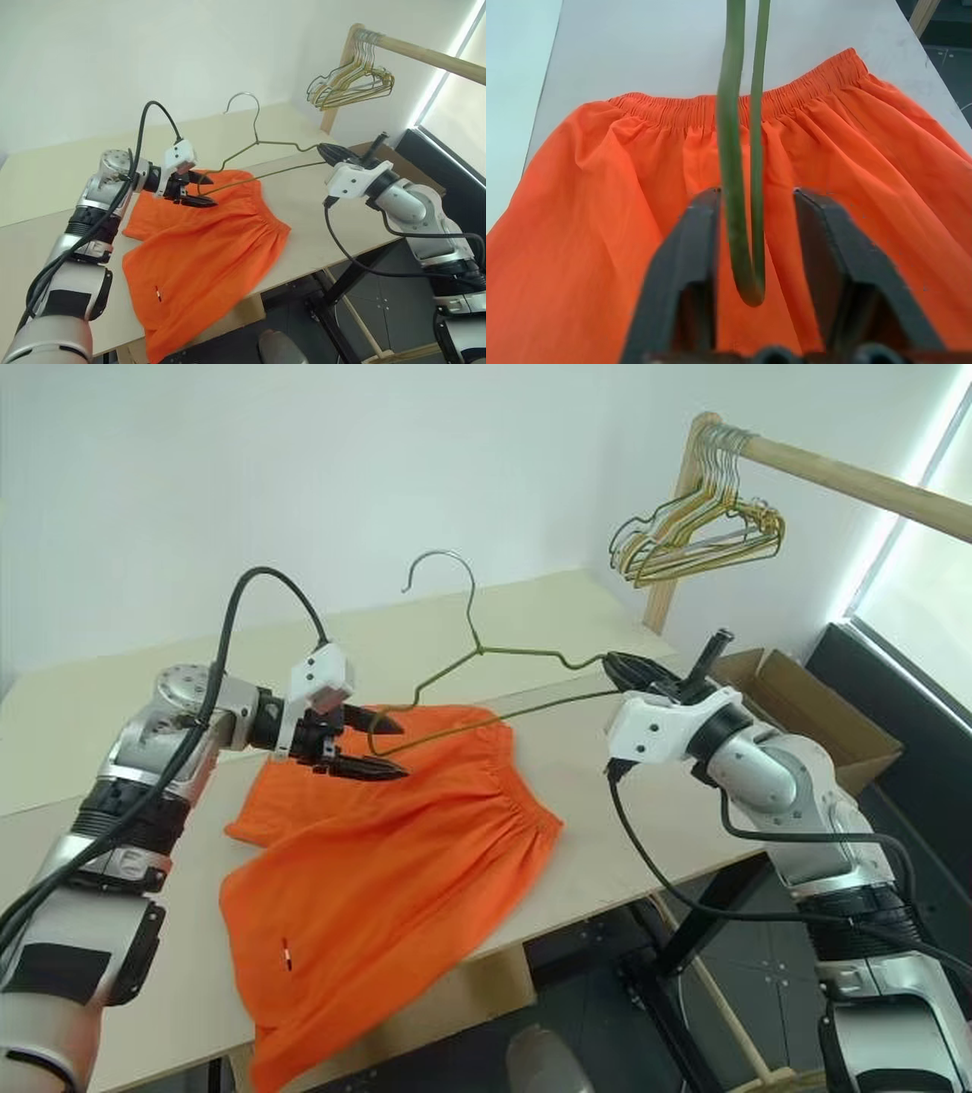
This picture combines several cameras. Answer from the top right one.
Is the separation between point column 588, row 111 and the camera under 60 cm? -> Yes.
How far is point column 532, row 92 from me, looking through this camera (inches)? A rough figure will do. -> It's 14 in away.
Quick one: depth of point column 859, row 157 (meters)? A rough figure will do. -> The camera is 0.21 m from point column 859, row 157.
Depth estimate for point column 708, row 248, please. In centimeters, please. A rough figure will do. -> Maybe 7 cm.
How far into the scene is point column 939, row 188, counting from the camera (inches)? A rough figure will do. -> Close to 8 in.
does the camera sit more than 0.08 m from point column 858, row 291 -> No.
